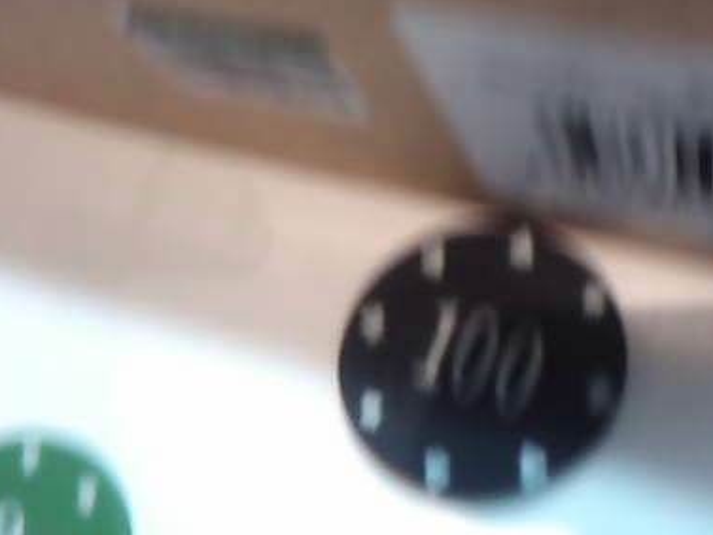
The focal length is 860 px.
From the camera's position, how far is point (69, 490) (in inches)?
5.09

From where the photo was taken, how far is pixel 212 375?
0.419 ft

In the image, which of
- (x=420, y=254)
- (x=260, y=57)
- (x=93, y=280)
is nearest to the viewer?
(x=260, y=57)

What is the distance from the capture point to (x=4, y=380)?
0.14 m

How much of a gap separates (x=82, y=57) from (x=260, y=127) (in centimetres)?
2.5

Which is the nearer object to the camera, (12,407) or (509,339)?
(509,339)

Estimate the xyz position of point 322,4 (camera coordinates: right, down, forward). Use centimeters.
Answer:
(-0.3, -2.4, 7.9)

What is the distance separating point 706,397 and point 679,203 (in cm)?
2.6

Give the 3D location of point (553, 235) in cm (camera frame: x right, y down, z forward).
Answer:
(2.6, -0.4, 11.3)

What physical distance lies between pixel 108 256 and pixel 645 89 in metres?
0.10

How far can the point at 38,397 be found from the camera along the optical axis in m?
0.14

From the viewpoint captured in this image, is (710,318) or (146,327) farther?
(146,327)

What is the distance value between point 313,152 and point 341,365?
30mm

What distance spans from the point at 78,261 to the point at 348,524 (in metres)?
0.06

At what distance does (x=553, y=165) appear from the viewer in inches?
3.66

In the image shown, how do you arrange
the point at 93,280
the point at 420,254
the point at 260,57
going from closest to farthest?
the point at 260,57 → the point at 420,254 → the point at 93,280

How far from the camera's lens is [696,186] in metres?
0.08

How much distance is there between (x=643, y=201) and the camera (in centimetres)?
9.2

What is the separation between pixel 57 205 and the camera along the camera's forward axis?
14.9 cm

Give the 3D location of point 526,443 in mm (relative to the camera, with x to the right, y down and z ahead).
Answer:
(21, 22, 106)

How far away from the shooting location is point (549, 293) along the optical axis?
0.11 meters

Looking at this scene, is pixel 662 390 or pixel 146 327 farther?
pixel 146 327

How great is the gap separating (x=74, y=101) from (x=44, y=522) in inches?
2.56
